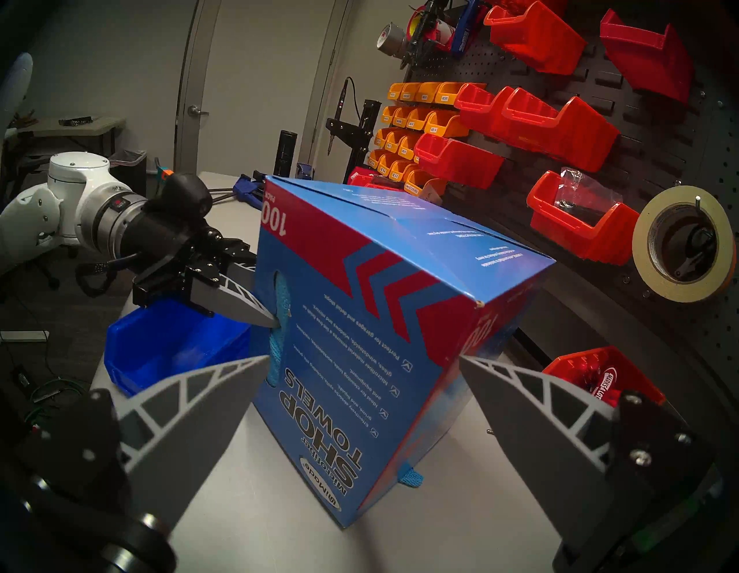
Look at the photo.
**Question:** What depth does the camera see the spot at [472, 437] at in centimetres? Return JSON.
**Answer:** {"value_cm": 34.6}

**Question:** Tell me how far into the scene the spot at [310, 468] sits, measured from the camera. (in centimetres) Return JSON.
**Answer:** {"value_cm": 23.1}

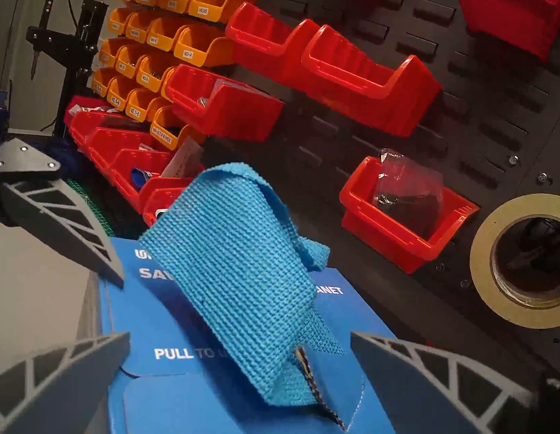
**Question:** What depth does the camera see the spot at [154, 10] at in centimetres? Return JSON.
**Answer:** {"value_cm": 68.2}

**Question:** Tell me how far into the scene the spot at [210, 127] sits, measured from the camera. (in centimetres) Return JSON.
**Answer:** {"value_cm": 45.6}

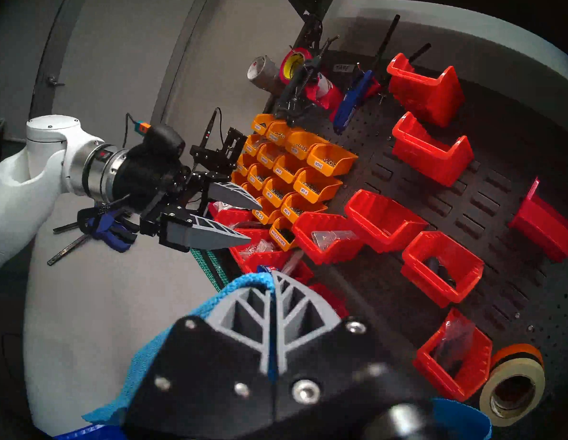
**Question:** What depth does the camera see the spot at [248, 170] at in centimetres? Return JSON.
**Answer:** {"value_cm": 78.1}

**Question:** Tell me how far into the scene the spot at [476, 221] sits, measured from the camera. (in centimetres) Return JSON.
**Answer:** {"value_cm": 40.1}

